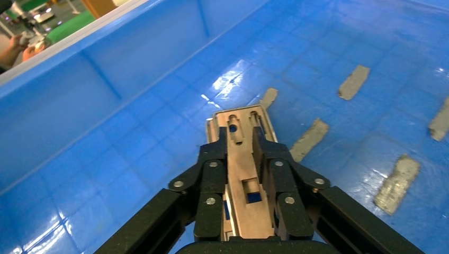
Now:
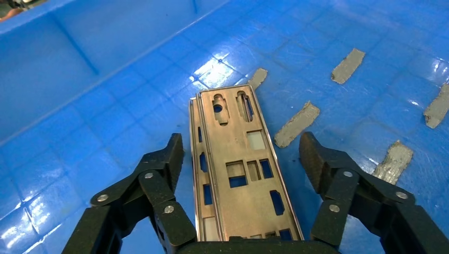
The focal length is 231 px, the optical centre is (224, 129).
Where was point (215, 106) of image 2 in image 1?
[230, 126]
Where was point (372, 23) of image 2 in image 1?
[375, 39]
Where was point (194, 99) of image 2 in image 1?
[210, 120]
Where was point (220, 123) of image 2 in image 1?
[235, 142]
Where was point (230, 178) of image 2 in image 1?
[246, 195]
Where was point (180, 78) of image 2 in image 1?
[196, 99]
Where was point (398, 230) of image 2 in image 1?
on the gripper
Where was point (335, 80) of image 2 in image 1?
[342, 96]
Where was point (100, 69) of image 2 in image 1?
[122, 94]
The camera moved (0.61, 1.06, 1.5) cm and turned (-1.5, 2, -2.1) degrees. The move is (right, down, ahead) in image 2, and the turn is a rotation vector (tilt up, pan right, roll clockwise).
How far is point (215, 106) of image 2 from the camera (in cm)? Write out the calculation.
Same point in image 1: (230, 126)
Lens distortion: small
Without the rotation = (230, 126) rotated by (1.5, -2, 2.1) degrees = (222, 120)
Disparity in y = 120 - 106 = 14 px
Pixels from centre = 120 - 129 = -9 px
Depth = (focal length · move down - pixels from centre · move ahead) / disparity = (231 · 1.06 - (-9) · 1.5) / 14 = (244.86 - (-13.5)) / 14 = 258.36 / 14 = 18.5 cm
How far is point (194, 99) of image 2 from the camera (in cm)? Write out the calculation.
Same point in image 1: (210, 120)
Lens distortion: small
Without the rotation = (210, 120) rotated by (1.5, -2, 2.1) degrees = (202, 113)
Disparity in y = 113 - 99 = 14 px
Pixels from centre = 113 - 129 = -16 px
Depth = (focal length · move down - pixels from centre · move ahead) / disparity = (231 · 1.06 - (-16) · 1.5) / 14 = (244.86 - (-24)) / 14 = 268.86 / 14 = 19.2 cm
